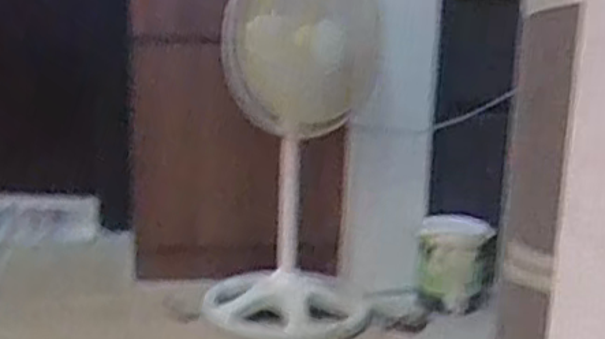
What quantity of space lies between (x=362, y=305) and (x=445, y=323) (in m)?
0.232

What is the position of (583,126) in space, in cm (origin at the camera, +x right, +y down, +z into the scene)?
(33.1, -5.1, 96.0)

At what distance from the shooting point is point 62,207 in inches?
98.45

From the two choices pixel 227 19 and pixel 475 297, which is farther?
pixel 475 297

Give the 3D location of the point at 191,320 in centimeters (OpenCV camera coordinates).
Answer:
(-25.9, 35.3, 190.9)

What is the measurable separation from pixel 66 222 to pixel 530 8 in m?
1.681

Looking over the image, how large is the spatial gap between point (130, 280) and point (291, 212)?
460 millimetres

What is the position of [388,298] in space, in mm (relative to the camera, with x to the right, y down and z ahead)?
(233, 350, 2216)

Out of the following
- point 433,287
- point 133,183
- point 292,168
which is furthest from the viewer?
point 133,183

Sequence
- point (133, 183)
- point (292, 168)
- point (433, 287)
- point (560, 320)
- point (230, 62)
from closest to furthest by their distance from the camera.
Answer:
point (560, 320)
point (230, 62)
point (292, 168)
point (433, 287)
point (133, 183)

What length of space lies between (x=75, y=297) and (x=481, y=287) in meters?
1.085

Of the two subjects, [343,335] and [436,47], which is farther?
[436,47]

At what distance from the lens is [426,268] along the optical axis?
2.210m

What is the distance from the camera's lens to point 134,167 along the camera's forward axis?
247.6cm

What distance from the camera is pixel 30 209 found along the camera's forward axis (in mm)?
2526

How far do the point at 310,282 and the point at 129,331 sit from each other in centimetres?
49.2

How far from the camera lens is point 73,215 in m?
2.515

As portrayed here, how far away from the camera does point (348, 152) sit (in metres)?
2.224

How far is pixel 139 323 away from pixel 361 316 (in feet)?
1.803

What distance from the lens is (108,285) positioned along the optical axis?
2112 mm

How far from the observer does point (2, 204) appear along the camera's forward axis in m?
2.505

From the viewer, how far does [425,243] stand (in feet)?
6.988
